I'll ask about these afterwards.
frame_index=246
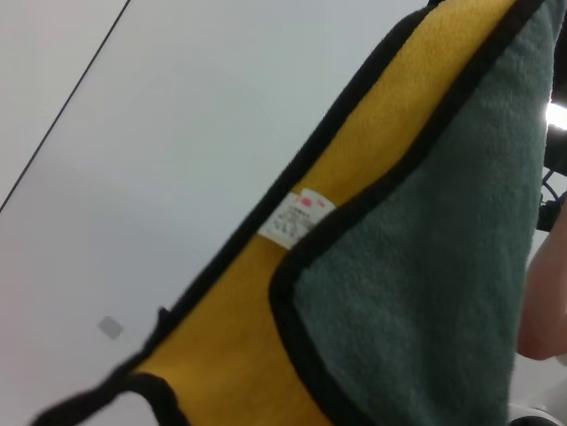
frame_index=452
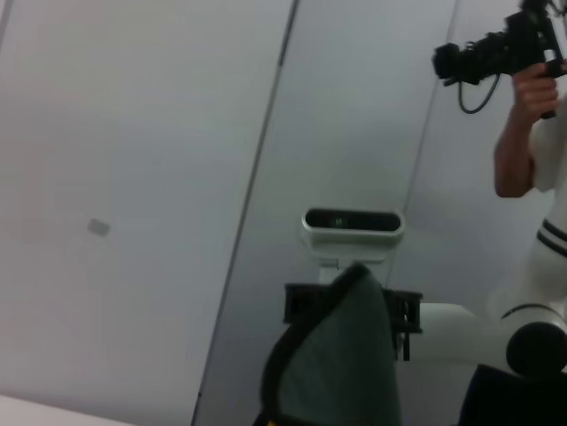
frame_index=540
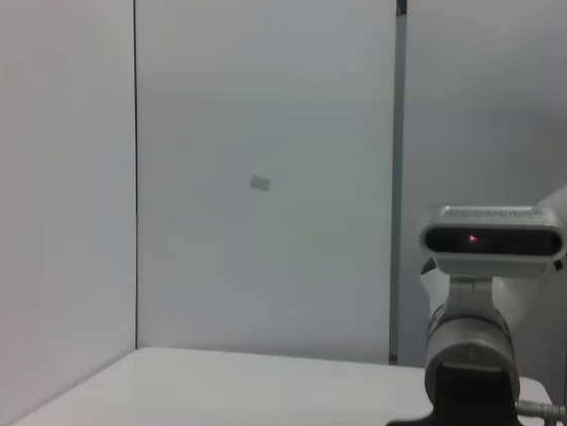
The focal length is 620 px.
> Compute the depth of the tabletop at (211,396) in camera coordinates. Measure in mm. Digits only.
770
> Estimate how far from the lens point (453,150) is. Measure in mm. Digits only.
918
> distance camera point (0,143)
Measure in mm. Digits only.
628
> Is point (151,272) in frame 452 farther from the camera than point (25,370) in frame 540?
yes
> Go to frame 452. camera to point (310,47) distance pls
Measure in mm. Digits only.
941
